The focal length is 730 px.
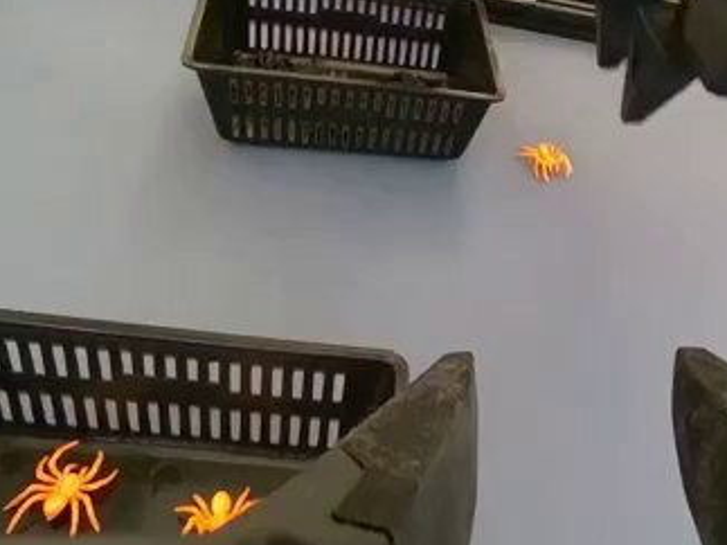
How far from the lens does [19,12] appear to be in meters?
0.47

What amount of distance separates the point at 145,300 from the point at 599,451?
20.0 centimetres

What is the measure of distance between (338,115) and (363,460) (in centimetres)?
32.4

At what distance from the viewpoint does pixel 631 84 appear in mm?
327

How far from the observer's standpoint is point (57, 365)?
258 mm

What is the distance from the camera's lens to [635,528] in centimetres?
26.9

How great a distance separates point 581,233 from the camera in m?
0.38

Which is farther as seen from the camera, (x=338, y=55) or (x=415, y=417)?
(x=338, y=55)

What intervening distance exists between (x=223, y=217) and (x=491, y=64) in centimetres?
15.8

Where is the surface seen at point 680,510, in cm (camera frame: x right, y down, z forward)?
(12.6, 9.5, 27.5)

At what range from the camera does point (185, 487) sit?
268mm

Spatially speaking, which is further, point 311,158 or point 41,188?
point 311,158

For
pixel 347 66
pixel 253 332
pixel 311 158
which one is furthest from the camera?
pixel 347 66

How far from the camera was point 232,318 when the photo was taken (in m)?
0.32

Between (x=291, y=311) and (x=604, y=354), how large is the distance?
0.468ft

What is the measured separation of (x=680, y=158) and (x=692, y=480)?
396 millimetres

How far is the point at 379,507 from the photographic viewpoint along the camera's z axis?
6.3 cm

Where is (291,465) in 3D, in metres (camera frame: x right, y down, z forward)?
(-0.025, 0.070, 0.275)

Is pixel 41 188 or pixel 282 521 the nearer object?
pixel 282 521

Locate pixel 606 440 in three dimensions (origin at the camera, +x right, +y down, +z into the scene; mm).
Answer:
(102, 71, 295)

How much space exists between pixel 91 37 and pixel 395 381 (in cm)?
31.8

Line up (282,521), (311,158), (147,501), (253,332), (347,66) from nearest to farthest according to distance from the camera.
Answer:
1. (282,521)
2. (147,501)
3. (253,332)
4. (311,158)
5. (347,66)

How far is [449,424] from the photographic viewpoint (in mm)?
80
